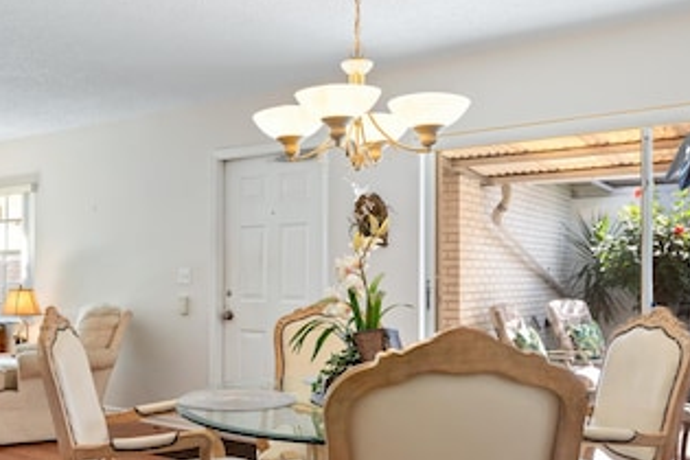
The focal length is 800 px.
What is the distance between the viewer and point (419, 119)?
267 cm

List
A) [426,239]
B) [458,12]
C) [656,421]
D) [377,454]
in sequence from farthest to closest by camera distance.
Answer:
[426,239], [458,12], [656,421], [377,454]

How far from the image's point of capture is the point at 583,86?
4.41 m

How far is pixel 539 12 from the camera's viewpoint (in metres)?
4.07

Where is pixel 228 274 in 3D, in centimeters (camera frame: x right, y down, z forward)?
(-86, 34, 583)

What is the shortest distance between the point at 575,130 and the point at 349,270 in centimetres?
229

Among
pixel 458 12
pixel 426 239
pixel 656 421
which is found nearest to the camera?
pixel 656 421

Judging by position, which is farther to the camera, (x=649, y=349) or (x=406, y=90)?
(x=406, y=90)

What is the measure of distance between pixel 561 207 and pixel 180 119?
295cm

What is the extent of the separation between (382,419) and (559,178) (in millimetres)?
3311

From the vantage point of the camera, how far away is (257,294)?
5671mm

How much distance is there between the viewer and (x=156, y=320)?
241 inches

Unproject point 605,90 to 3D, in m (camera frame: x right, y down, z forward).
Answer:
(1.35, -0.72, 4.35)

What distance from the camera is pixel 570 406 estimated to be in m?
1.66

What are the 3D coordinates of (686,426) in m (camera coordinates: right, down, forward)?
(1.69, 0.98, 4.07)

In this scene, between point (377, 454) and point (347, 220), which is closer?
point (377, 454)

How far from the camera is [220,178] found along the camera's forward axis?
230 inches

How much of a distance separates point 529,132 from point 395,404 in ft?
10.5

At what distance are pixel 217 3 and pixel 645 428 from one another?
2.60 metres

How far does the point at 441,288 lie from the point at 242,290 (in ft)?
5.33

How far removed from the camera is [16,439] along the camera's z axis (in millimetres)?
5197

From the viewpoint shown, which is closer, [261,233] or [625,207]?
[625,207]

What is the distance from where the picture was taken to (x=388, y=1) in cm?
385
